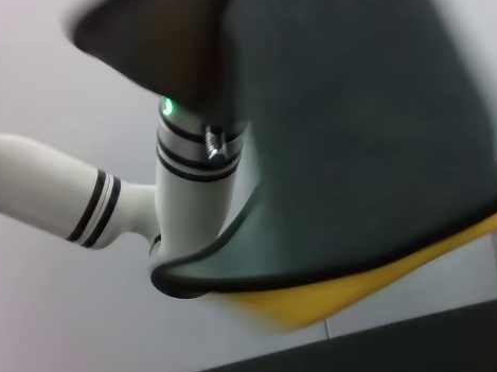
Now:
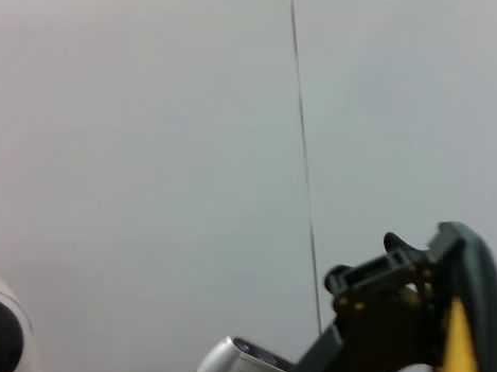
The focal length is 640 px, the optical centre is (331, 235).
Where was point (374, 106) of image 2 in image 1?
out of view
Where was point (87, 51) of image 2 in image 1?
out of view
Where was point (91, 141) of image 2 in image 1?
out of view
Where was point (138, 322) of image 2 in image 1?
[94, 108]
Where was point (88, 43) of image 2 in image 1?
out of view
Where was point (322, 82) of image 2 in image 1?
out of view
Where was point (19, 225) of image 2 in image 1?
out of view
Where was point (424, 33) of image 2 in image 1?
out of view
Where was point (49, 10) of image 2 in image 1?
out of view
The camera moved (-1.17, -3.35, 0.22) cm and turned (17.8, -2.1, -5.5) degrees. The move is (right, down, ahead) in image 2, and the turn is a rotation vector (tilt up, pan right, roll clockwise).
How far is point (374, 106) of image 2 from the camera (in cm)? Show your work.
Match in image 1: out of view, so can't triangulate
Depth by eye ≈ 73.7 cm
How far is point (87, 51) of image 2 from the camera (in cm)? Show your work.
Match in image 1: out of view, so can't triangulate
Depth by eye ≈ 69.0 cm
